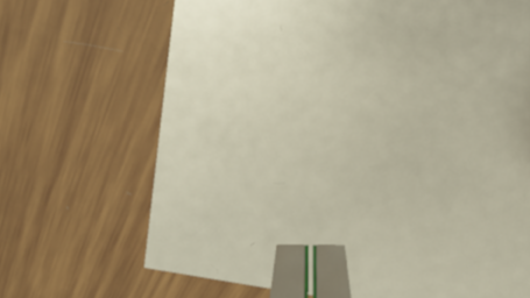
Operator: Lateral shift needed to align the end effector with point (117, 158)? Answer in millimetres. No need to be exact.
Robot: left 64 millimeters
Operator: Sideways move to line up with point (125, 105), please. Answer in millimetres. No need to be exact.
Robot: left 58 millimeters
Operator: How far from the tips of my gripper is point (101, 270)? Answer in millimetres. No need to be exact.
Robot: 131 millimeters
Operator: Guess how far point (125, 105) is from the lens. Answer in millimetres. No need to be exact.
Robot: 169 millimeters
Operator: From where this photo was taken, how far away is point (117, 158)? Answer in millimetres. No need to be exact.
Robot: 180 millimeters
